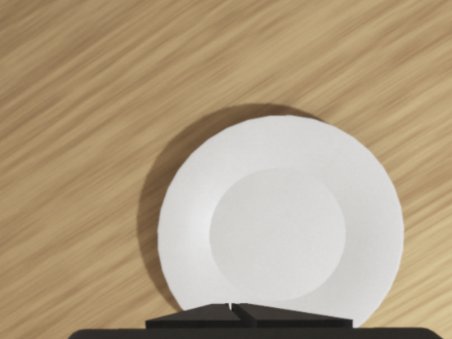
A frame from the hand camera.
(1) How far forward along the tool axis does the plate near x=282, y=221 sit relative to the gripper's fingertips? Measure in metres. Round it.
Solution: Estimated 0.30 metres.
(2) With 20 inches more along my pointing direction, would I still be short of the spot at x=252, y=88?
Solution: Nope.
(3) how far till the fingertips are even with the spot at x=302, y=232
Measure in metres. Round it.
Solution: 0.30 metres forward.
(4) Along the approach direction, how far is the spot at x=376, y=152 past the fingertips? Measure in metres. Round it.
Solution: About 0.30 metres, forward only.
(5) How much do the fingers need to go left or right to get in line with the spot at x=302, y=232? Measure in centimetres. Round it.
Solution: Approximately 10 centimetres right.
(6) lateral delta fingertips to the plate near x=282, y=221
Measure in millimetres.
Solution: Should be 76 millimetres right.
